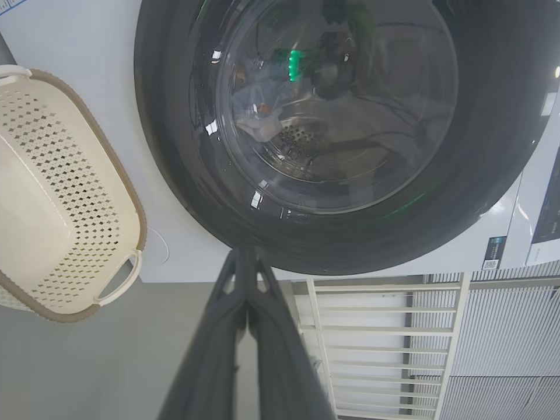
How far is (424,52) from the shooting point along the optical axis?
30.8 cm

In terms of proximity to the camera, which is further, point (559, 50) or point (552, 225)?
point (552, 225)

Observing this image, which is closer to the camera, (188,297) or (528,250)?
(528,250)

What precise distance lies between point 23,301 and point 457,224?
506 millimetres

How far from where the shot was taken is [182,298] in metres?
0.759

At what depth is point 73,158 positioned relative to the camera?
40.3cm

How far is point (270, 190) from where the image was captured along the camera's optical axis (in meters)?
0.427

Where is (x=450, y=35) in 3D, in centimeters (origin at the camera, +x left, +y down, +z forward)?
(-17.2, -17.7, 29.1)

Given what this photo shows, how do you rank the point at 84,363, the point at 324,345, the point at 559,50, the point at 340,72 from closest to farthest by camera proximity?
the point at 559,50, the point at 340,72, the point at 84,363, the point at 324,345

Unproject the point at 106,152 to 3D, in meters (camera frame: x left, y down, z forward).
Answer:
(0.260, -0.086, 0.399)

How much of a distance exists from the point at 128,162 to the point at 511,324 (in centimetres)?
182.7

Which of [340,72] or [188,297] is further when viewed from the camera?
[188,297]

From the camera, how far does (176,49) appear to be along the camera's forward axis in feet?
1.012

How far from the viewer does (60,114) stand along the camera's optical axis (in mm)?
355

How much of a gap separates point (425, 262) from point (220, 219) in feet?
1.052

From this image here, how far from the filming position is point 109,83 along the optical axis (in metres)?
0.366

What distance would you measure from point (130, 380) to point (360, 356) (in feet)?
5.217

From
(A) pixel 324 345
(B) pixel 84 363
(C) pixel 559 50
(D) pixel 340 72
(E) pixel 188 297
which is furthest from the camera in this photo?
(A) pixel 324 345

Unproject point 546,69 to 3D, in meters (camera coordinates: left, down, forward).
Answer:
(-0.244, -0.129, 0.264)

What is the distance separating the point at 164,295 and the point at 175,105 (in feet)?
1.657

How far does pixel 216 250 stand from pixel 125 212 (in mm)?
167

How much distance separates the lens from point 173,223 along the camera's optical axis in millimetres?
486

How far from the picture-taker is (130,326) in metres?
0.562
